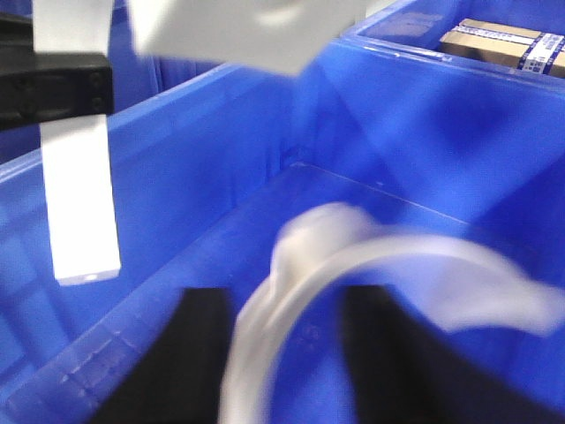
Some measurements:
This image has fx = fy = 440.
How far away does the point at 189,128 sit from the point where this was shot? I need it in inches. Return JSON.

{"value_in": 14.3}

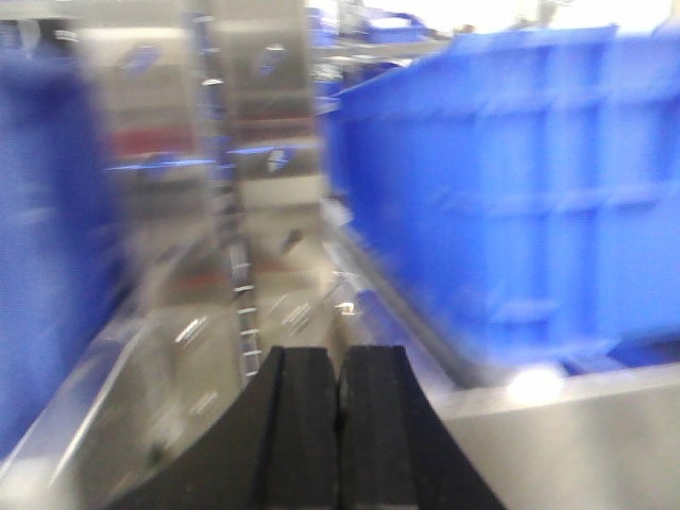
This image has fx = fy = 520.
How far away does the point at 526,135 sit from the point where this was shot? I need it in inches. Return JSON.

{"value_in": 9.8}

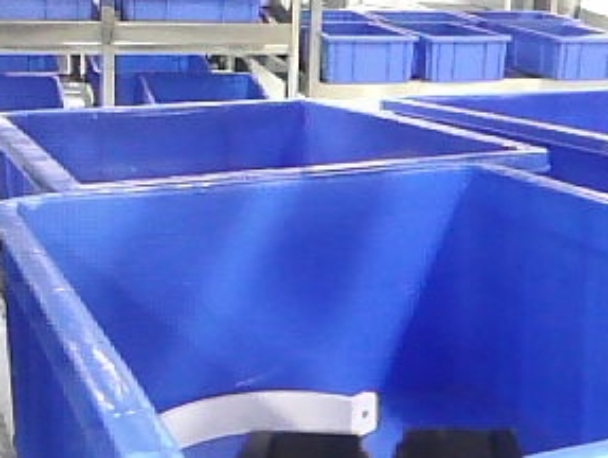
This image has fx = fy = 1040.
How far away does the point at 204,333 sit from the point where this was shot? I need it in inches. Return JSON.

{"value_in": 25.8}

